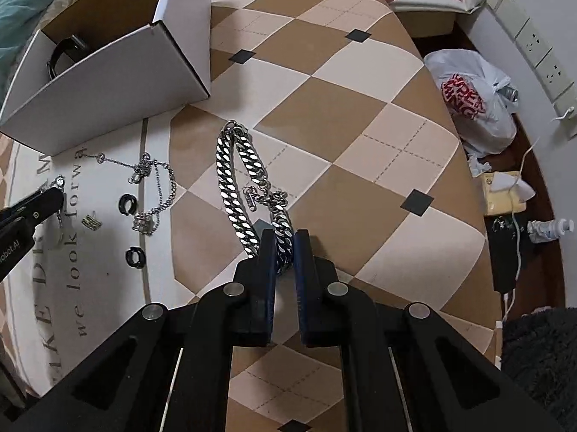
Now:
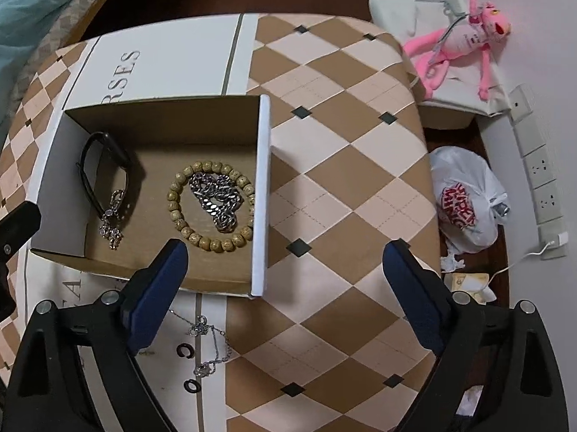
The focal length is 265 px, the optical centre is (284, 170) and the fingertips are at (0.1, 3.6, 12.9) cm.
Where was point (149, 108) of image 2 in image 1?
out of view
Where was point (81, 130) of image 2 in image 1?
[53, 44]
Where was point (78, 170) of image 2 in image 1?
[47, 68]
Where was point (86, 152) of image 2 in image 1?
[57, 59]
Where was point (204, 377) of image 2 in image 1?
[147, 235]
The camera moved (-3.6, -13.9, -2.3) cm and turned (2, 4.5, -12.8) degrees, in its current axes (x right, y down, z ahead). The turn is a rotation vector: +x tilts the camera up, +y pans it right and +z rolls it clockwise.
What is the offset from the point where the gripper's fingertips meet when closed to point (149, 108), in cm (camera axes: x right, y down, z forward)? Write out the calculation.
Match in image 1: out of view, so can't triangulate
Depth by eye ~ 16.8 cm
Right of the camera ~ -9.6 cm
Down from the camera ~ -4.5 cm
From the fingertips = (right, down, depth) - fingertips = (-9.6, -4.5, 16.8) - (0.1, 3.6, 12.9) = (-9.7, -8.1, 3.9) cm
Between the fingers? no
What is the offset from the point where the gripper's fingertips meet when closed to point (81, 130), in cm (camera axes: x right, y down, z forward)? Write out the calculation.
Match in image 1: (53, 44)
Lens distortion: too large to triangulate
Depth by eye ~ 18.3 cm
Right of the camera ~ -18.1 cm
Down from the camera ~ -3.5 cm
From the fingertips = (right, down, depth) - fingertips = (-18.1, -3.5, 18.3) - (0.1, 3.6, 12.9) = (-18.2, -7.1, 5.4) cm
Between the fingers? no
